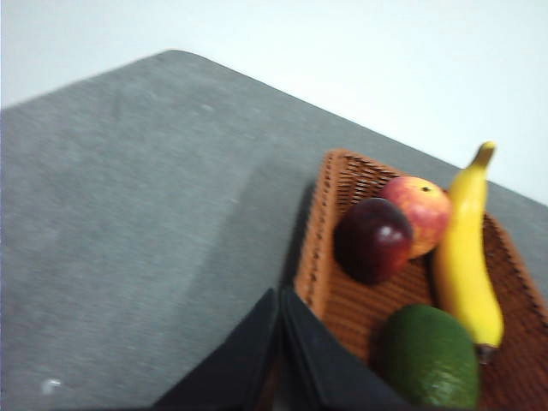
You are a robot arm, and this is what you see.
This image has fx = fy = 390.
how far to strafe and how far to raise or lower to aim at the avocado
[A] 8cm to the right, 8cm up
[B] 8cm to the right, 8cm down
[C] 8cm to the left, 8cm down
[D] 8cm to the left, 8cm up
[B] 8cm to the right, 8cm down
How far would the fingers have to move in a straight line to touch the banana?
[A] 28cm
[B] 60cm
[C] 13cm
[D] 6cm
[A] 28cm
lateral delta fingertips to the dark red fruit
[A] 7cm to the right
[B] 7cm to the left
[A] 7cm to the right
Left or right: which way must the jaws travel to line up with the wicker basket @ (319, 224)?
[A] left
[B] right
[B] right
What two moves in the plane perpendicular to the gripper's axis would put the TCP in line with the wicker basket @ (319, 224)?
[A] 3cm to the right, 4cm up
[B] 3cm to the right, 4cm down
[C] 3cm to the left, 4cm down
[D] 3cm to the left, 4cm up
[B] 3cm to the right, 4cm down
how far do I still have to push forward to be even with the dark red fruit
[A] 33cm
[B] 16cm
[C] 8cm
[B] 16cm
